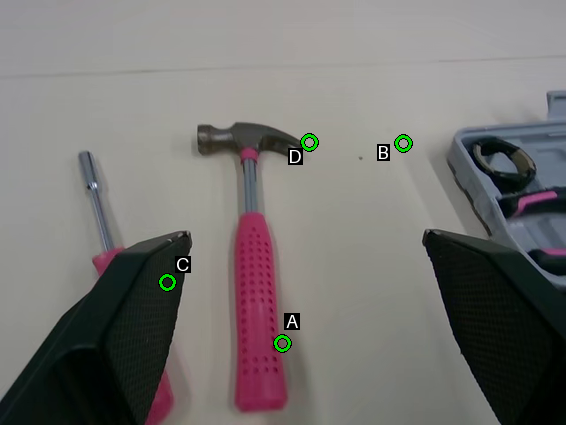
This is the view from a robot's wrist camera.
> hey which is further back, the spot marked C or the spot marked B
The spot marked B
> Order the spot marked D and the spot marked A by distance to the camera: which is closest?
The spot marked A
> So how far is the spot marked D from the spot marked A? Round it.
About 0.14 metres
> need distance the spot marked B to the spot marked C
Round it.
About 0.22 metres
